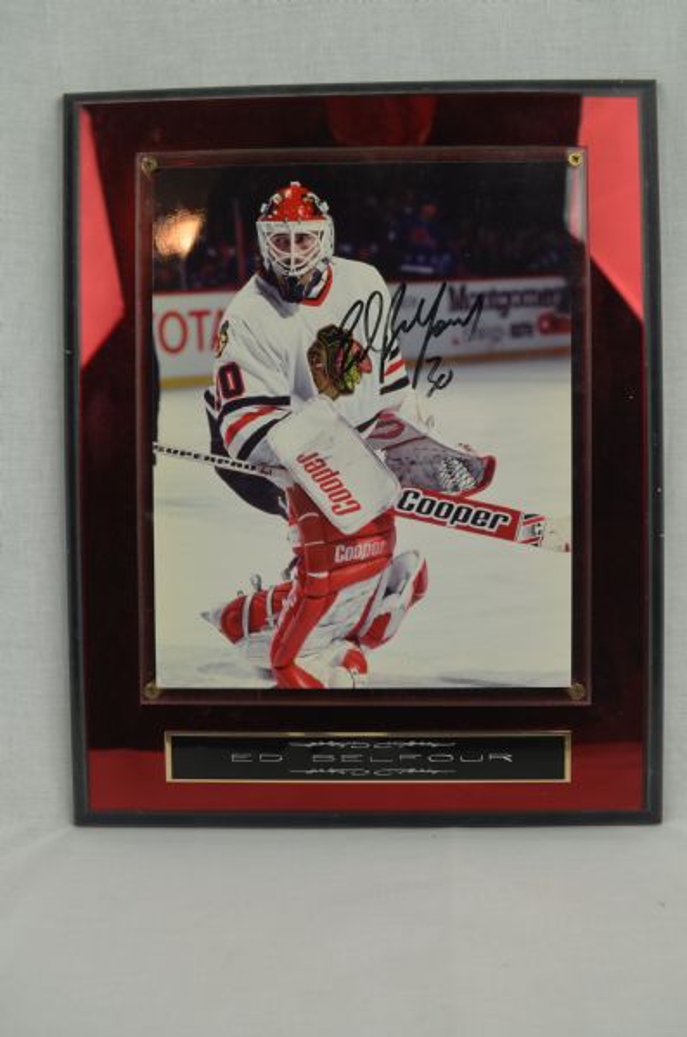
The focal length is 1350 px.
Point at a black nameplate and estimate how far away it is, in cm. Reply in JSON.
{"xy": [367, 757], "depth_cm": 65.6}
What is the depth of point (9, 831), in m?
0.670
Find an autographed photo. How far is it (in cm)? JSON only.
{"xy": [365, 423], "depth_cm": 64.5}
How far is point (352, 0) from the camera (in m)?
0.647
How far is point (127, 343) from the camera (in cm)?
65.1
